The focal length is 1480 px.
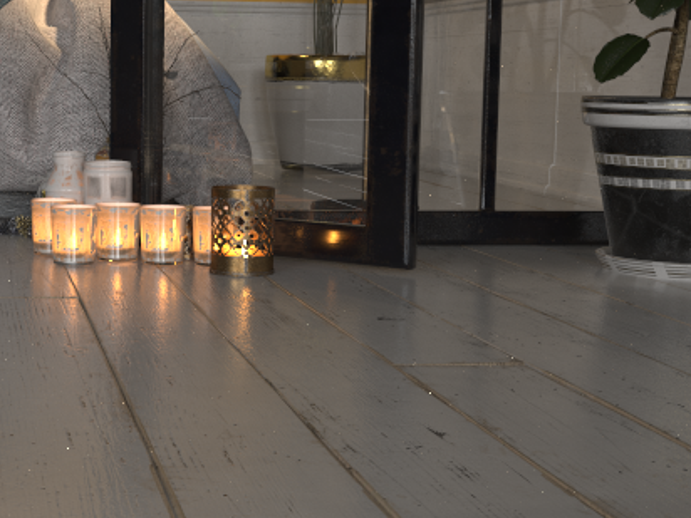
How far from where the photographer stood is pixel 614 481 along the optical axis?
122cm

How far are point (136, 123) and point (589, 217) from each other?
3.00 ft

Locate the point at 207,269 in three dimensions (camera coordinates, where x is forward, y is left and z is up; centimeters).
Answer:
(247, 23, -2)

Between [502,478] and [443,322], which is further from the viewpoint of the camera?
[443,322]

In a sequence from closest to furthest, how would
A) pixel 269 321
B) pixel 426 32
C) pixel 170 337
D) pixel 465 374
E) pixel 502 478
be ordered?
1. pixel 502 478
2. pixel 465 374
3. pixel 170 337
4. pixel 269 321
5. pixel 426 32

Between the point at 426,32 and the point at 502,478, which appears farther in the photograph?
the point at 426,32

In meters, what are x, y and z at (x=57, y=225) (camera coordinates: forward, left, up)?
(2.45, 0.48, 0.06)

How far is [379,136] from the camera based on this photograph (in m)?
2.45

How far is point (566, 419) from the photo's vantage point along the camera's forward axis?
144cm

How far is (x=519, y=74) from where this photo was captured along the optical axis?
292 centimetres

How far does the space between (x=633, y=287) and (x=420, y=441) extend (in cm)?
112

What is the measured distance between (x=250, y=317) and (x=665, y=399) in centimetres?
63

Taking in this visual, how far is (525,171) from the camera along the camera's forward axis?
2.95 metres

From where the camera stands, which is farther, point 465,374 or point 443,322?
point 443,322

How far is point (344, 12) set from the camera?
2.48 metres

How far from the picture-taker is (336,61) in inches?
98.3

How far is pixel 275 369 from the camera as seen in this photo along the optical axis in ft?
5.36

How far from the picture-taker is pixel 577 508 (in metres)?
1.15

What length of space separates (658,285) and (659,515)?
131 cm

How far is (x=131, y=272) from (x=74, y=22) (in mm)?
973

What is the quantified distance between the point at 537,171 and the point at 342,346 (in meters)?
1.26

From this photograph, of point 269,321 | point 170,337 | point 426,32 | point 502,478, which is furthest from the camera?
point 426,32

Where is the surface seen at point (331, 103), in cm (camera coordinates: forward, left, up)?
(251, 3, 26)
